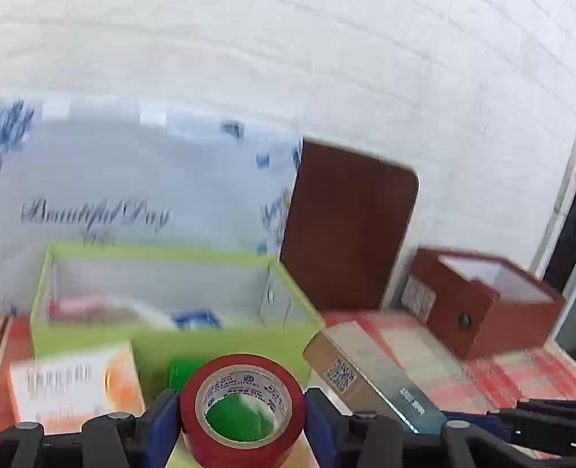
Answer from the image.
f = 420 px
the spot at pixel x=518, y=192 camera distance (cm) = 77.8
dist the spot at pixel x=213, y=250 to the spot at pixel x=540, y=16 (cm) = 75.6
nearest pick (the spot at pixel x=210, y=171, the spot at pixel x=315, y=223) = spot at pixel x=210, y=171
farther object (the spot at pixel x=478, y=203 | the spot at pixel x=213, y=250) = spot at pixel x=478, y=203
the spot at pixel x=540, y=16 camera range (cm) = 63.7
